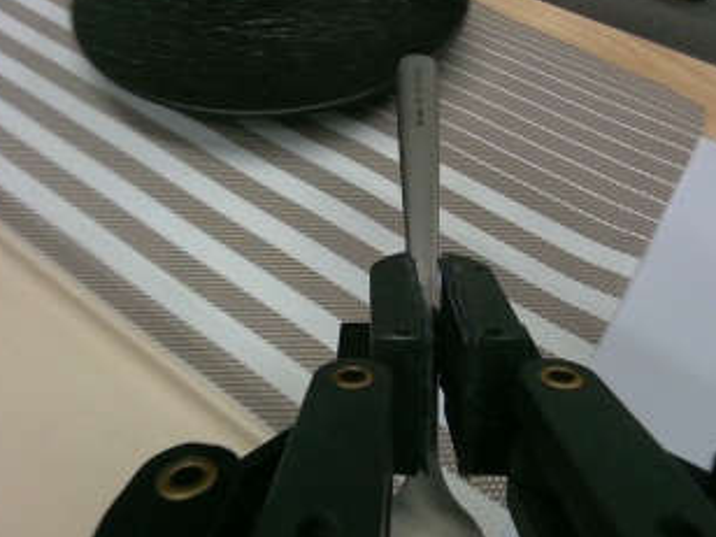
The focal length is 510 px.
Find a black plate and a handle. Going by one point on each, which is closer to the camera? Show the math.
Black plate: at (263, 38), depth ≈ 26.6 cm
Handle: at (421, 159), depth ≈ 13.1 cm
Compare the depths: 13.1 < 26.6
Answer: handle
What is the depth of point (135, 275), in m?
0.20
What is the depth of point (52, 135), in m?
0.23
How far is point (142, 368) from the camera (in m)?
0.17
